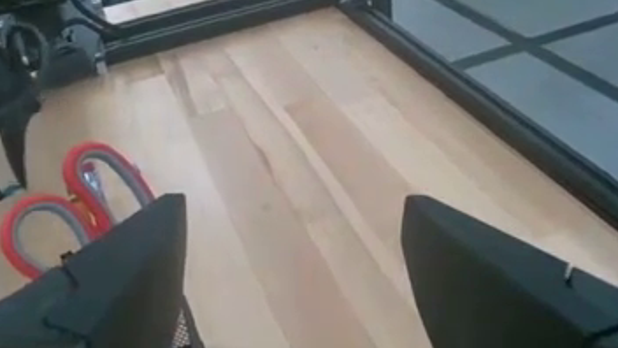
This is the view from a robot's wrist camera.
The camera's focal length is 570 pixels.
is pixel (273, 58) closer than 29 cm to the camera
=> No.
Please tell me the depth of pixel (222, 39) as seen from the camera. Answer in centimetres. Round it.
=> Roughly 68 cm.
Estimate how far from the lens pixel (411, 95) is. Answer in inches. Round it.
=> Roughly 22 in.
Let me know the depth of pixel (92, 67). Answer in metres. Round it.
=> Roughly 0.63 m.
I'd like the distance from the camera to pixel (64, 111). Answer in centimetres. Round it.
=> Roughly 58 cm.
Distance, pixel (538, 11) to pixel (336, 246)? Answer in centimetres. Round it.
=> Roughly 224 cm.
